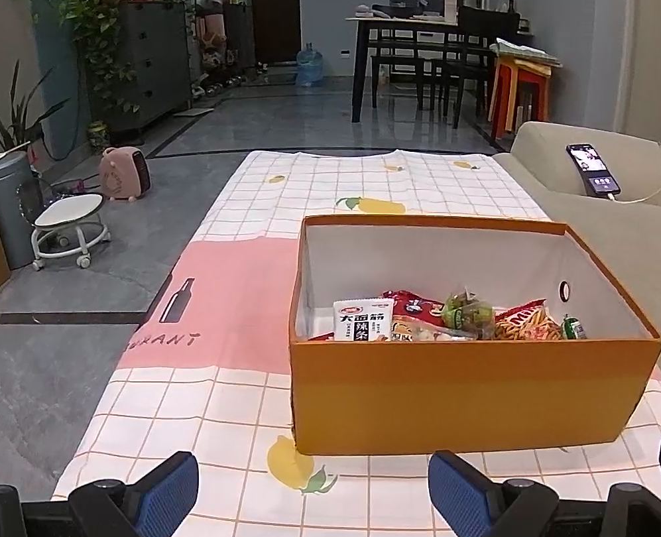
1. How far from the stool at [69, 228] is point [347, 332]? Use cm. Answer in JSON.
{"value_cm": 135.8}
2. What distance separates the bin at [2, 191] from the camera? Use cm. Answer in JSON.
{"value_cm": 142.1}
3. closer one? the orange noodle-snack bag at [530, 324] / the orange cardboard box at [470, 394]
Answer in JSON.
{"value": "orange cardboard box"}
4. Along the viewing direction, how far away is the white packet at [362, 319]? Use cm. Answer in JSON.
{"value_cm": 48.4}
5. Compare the depth of the red packet at [410, 305] and the checked tablecloth at [244, 430]; which is closer to the camera? Answer in JSON.
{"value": "checked tablecloth"}
